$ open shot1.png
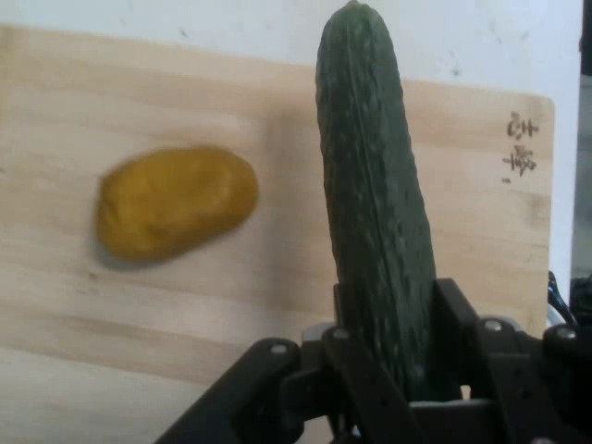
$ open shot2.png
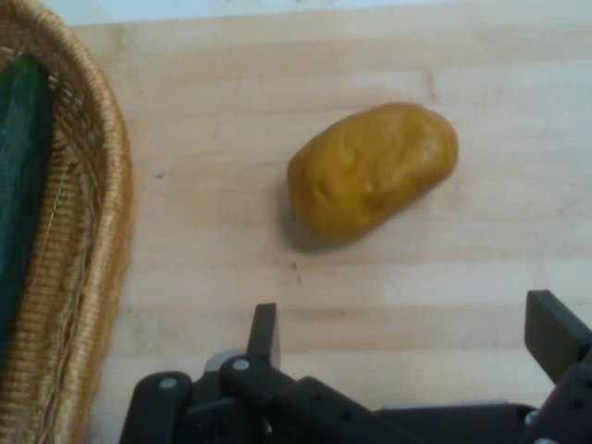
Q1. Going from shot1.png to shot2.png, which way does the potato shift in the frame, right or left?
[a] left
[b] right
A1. [b]

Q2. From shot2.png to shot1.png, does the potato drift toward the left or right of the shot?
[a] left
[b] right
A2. [a]

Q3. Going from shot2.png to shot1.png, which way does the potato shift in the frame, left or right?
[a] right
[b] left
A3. [b]

